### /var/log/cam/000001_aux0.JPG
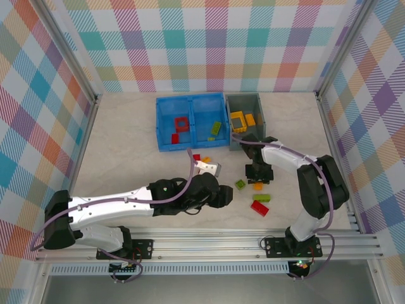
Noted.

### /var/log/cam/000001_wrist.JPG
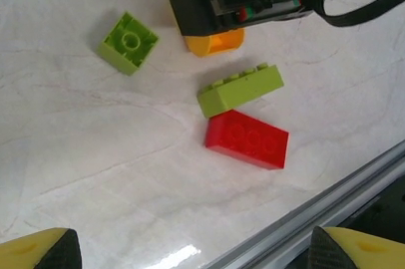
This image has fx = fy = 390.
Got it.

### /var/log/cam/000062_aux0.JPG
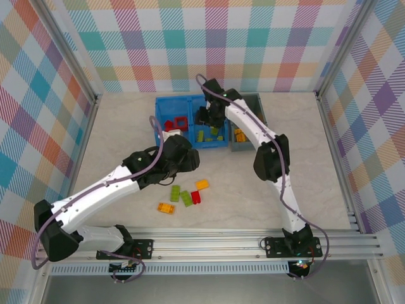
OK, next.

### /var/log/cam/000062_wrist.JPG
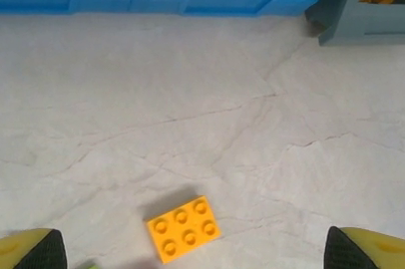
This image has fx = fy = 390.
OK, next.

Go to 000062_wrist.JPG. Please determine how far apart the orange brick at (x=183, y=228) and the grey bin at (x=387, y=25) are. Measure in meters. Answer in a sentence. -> The distance is about 0.245 m.
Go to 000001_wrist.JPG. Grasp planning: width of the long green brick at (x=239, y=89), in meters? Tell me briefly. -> 0.023 m
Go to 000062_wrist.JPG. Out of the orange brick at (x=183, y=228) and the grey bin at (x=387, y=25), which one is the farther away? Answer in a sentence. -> The grey bin is the more distant one.
